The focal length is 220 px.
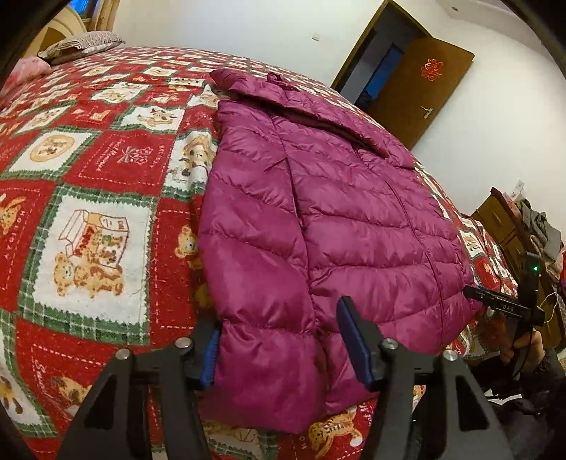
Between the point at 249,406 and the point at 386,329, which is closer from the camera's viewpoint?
the point at 249,406

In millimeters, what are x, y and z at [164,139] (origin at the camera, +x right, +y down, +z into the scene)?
(-111, -97, 164)

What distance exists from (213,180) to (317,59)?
2298mm

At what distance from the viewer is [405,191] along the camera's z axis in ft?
0.87

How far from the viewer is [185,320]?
9.6 cm

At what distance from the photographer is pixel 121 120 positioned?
154 mm

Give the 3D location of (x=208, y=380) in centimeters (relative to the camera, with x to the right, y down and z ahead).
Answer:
(-2.7, 4.8, 6.3)

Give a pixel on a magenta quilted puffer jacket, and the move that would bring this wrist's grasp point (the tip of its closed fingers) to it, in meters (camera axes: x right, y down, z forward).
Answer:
(336,212), offset (0.040, -0.059, 0.038)

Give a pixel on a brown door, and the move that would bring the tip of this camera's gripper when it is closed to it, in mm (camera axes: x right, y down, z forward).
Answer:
(421, 88), offset (1414, -1647, 1398)

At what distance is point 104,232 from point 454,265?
353 mm

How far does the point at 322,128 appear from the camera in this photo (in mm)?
271

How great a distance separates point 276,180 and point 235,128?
0.07 m

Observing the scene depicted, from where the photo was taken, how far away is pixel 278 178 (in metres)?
0.16

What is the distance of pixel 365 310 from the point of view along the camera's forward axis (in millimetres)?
135

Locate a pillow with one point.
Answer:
(81,44)

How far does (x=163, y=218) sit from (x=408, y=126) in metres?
2.46

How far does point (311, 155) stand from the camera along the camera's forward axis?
0.21 meters

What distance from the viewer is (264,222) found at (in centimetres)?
13.2

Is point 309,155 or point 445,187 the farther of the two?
point 445,187

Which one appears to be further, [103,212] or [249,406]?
[103,212]
